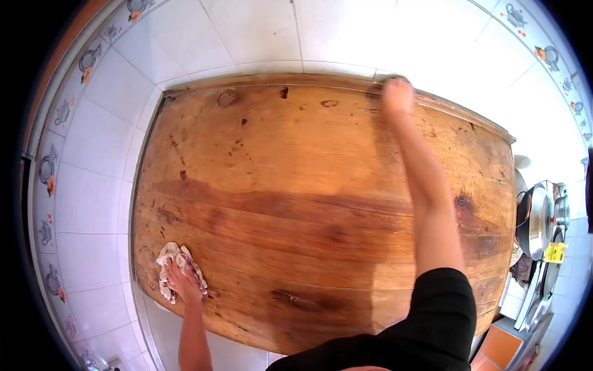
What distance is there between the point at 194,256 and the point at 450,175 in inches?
30.06

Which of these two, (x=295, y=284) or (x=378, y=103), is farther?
(x=378, y=103)

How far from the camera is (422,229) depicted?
0.855ft

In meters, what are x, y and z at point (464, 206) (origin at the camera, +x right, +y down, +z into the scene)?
(0.440, 0.049, 0.416)

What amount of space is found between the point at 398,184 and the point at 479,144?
0.386 m

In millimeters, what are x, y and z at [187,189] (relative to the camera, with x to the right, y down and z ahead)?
(-361, -2, 462)

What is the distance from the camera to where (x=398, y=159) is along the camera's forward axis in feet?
1.465

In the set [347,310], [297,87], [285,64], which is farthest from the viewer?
[297,87]

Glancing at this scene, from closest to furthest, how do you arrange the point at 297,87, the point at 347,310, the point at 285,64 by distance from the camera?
the point at 347,310
the point at 285,64
the point at 297,87

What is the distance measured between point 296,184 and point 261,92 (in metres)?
0.301

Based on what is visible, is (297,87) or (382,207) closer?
(382,207)

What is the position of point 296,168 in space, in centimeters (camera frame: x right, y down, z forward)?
(-3.8, -5.3, 45.5)

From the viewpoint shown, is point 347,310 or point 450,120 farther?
point 450,120

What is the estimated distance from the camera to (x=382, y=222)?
1.404 ft

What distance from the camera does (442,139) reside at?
1.473 ft

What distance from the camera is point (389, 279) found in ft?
1.318

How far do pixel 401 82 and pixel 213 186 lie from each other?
0.563 metres

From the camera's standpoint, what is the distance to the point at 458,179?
0.429 m

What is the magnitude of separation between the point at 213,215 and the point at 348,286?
1.271 feet

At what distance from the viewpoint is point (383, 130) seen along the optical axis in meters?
0.464

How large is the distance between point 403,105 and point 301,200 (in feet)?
1.098

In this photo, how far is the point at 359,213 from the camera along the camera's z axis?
0.432 metres

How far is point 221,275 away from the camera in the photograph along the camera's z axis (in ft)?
1.394
